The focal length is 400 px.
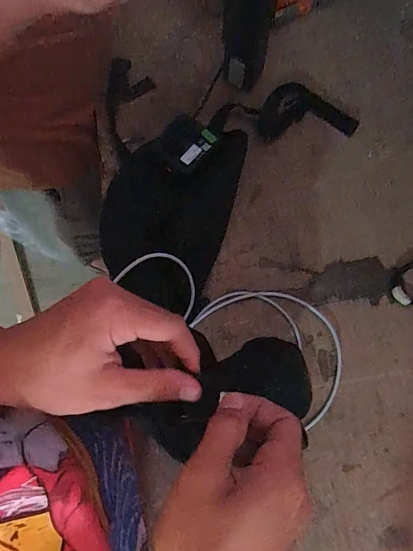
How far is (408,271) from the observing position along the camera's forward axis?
0.530m

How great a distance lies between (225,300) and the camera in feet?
1.693

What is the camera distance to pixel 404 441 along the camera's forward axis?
46.7cm

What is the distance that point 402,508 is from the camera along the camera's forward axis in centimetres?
44.4

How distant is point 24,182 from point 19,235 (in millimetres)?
908

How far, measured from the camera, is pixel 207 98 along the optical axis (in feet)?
1.939

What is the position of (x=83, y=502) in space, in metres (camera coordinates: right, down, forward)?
(-0.077, 0.142, 0.250)

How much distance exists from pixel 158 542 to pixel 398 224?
19.74 inches

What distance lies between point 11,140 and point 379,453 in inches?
24.40

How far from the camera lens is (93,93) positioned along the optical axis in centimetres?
58.4

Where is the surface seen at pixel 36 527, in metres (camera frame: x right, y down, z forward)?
(-0.100, 0.148, 0.235)

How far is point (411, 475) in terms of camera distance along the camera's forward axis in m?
0.456

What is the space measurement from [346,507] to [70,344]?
0.381 m

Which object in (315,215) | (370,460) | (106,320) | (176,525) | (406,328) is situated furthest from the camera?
(315,215)

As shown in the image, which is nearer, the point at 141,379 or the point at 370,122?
the point at 141,379

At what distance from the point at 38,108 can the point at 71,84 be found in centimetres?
5.5

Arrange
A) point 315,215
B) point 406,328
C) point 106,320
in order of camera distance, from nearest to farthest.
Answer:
point 106,320 < point 406,328 < point 315,215

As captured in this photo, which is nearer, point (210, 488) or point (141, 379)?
point (210, 488)

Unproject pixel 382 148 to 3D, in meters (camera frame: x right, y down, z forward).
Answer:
(0.266, -0.192, 0.602)

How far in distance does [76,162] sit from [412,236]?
0.517 m

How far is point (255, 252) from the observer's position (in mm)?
539

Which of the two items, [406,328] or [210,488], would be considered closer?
[210,488]

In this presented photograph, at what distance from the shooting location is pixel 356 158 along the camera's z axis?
0.597 metres
